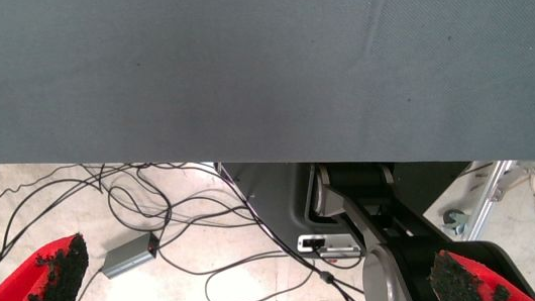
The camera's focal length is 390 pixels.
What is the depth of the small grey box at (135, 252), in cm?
146.9
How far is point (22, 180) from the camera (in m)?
1.350
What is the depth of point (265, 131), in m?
0.244
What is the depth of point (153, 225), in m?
1.465
